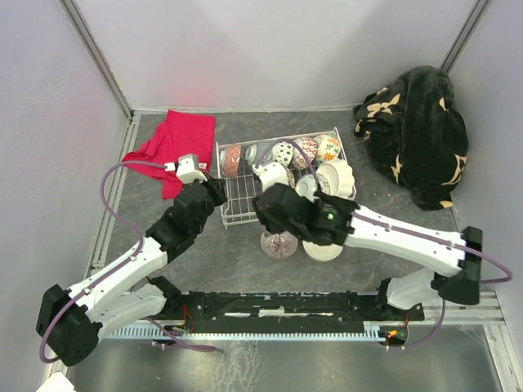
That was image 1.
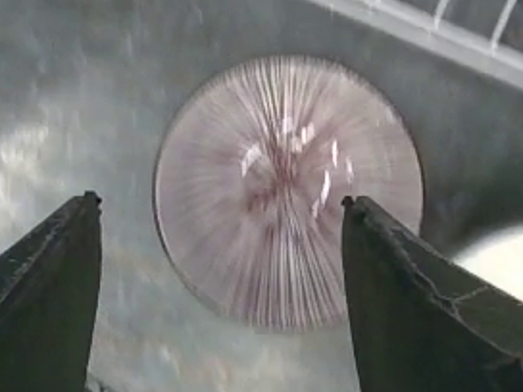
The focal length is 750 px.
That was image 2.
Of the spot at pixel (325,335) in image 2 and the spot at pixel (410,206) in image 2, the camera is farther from the spot at pixel (325,335) in image 2.
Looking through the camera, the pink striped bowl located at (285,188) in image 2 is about 36 centimeters away.
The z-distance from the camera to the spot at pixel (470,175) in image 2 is 37 centimeters.
